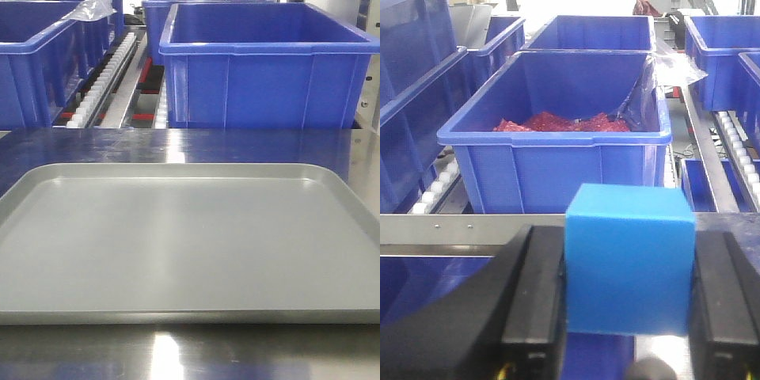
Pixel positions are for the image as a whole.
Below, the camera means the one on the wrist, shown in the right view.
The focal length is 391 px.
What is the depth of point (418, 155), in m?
0.752
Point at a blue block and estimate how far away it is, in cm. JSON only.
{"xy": [628, 277], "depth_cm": 10.4}
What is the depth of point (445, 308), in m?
0.076
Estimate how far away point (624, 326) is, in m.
0.112
